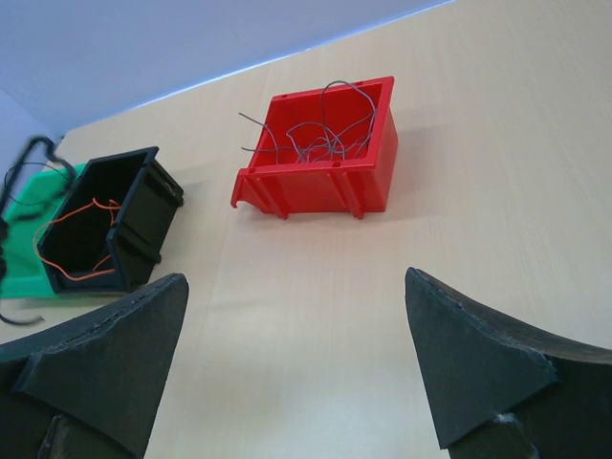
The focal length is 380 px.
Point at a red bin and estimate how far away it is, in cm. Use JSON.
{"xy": [281, 182], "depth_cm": 37.1}
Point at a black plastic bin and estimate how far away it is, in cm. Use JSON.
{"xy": [73, 248], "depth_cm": 47.2}
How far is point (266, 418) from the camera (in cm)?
30.6
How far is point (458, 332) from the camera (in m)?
0.097
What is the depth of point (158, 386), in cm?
12.0
